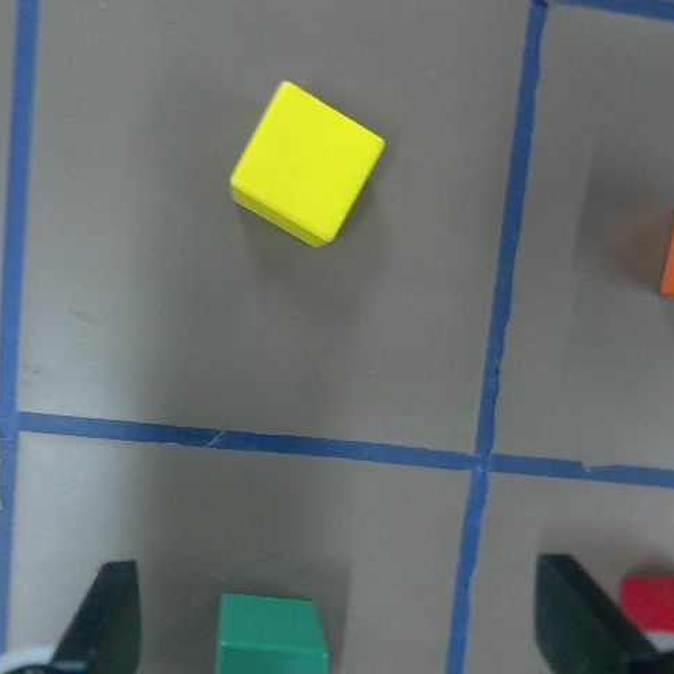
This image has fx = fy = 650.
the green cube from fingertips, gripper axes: 19mm to the left, 94mm down, 130mm forward
